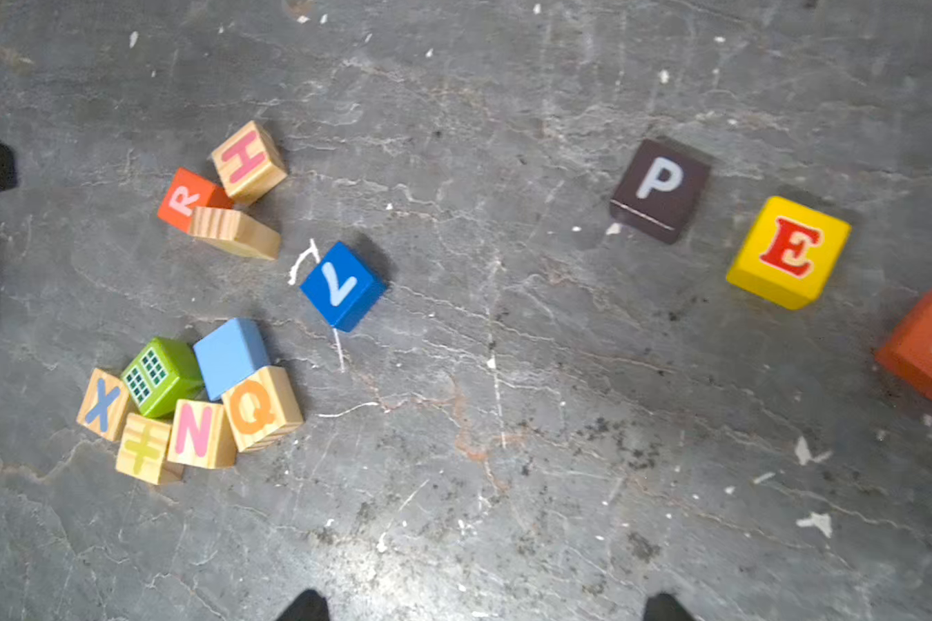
**Question:** Dragging a cursor across the photo from the right edge to the left edge, which would it pass first, the green block located at (163, 377) or the blue cube located at (343, 288)?
**Answer:** the blue cube

**Question:** If a tape measure were stretched from the green block located at (163, 377) to the blue cube located at (343, 288), which way would it unroll in the image, right or left?
**Answer:** right

